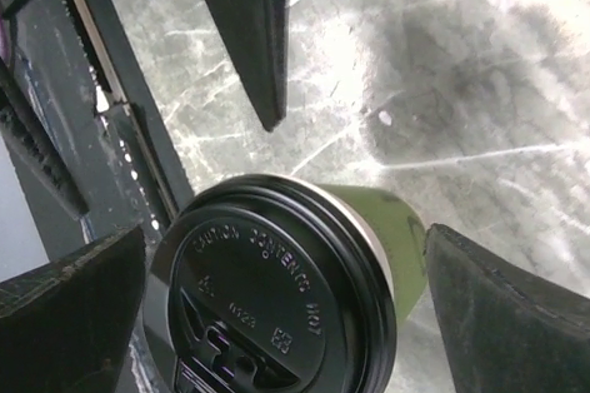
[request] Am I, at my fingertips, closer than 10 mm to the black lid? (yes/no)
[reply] No.
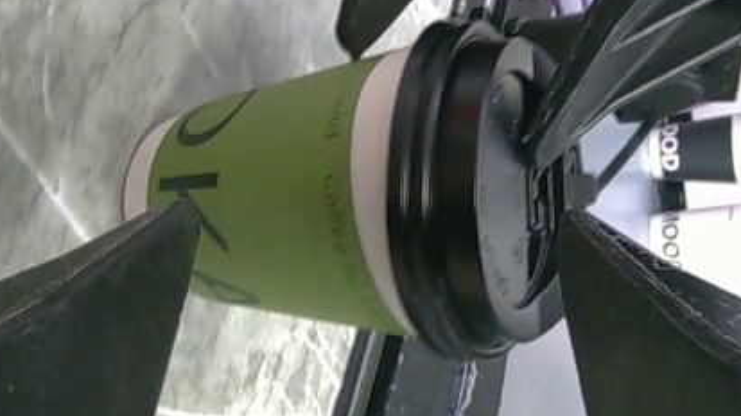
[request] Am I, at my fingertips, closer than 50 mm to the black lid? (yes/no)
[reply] Yes.
